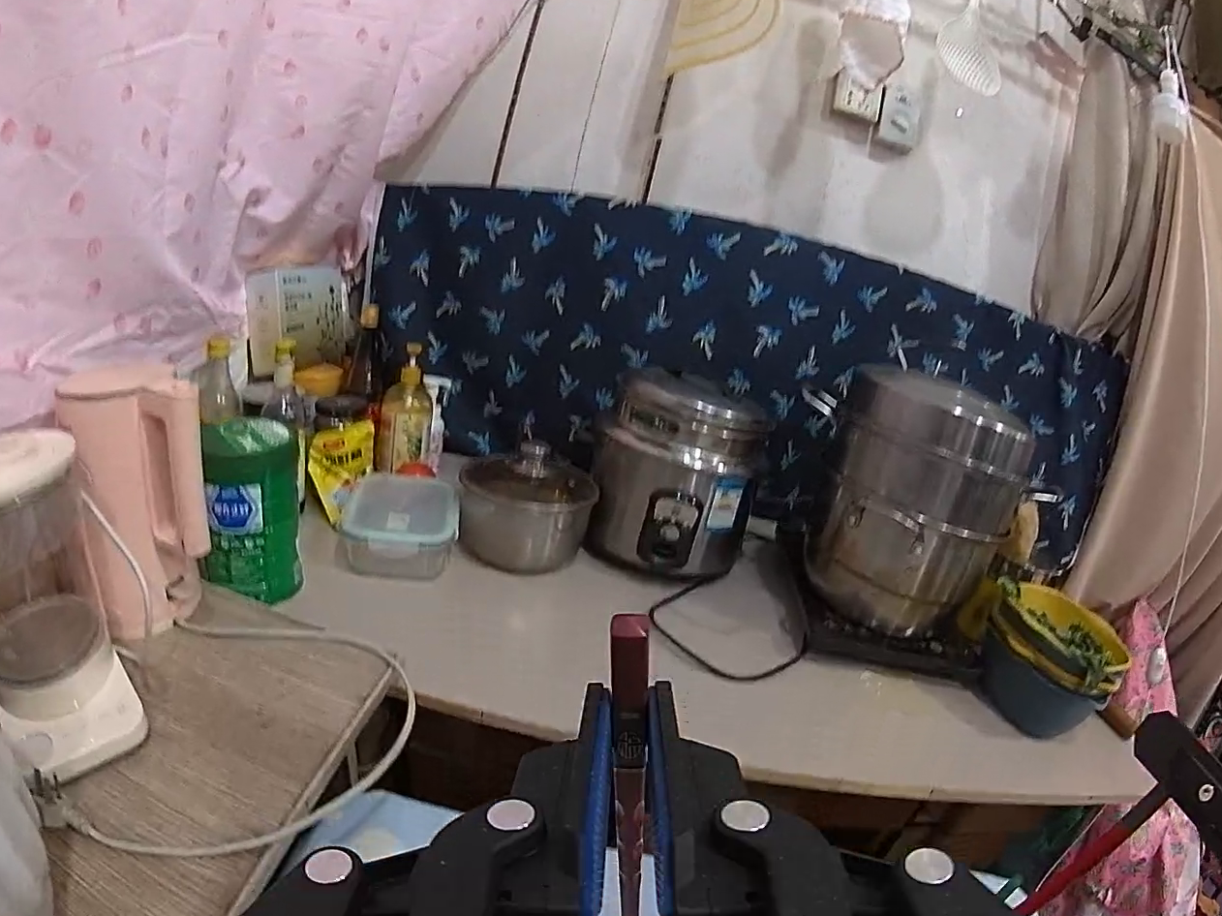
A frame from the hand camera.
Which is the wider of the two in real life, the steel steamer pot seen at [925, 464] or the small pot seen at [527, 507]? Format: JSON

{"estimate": "steel steamer pot"}

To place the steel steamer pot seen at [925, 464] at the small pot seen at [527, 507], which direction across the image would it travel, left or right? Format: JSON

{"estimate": "left"}

